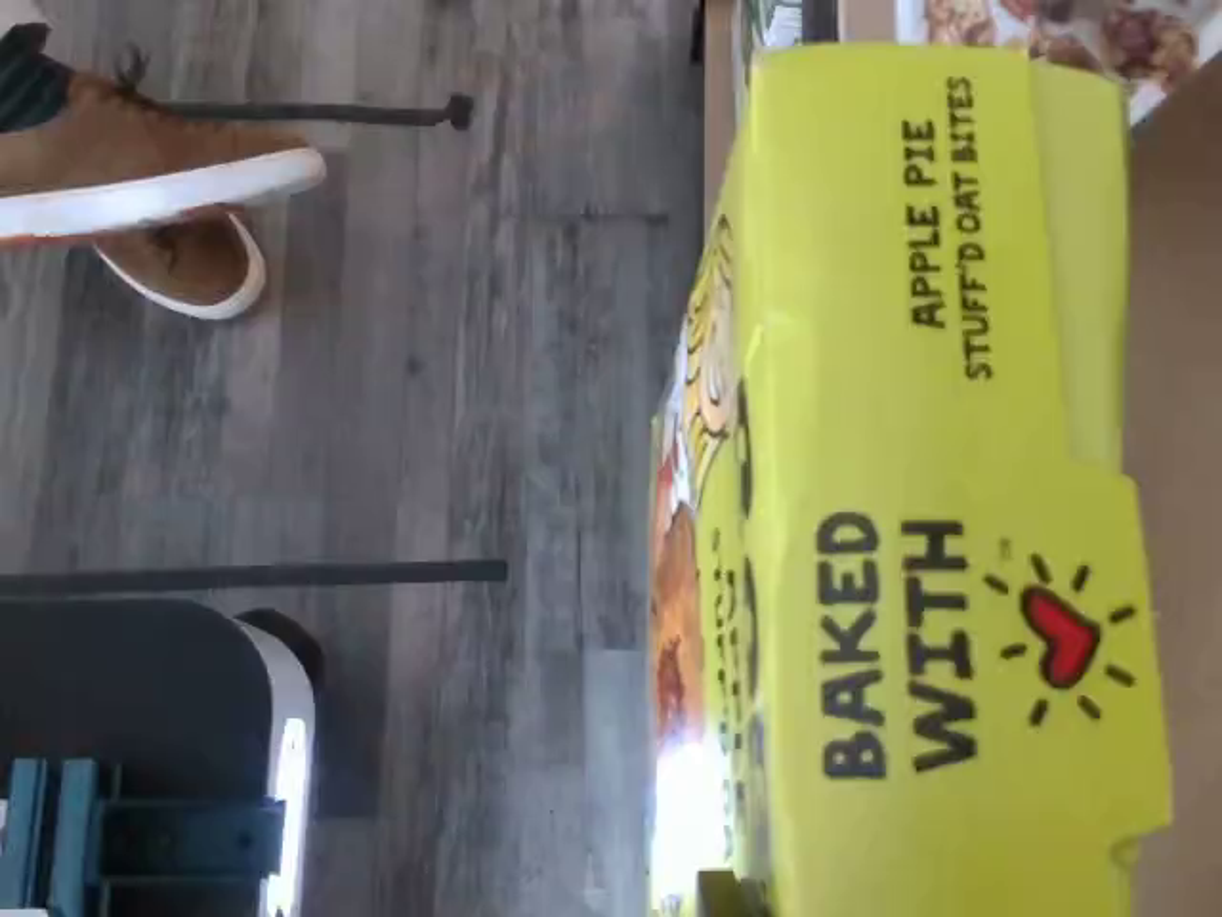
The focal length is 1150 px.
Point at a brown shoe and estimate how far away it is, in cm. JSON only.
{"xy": [201, 268], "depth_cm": 106.5}
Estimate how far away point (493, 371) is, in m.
1.089
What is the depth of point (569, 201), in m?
1.136
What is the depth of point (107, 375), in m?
1.084
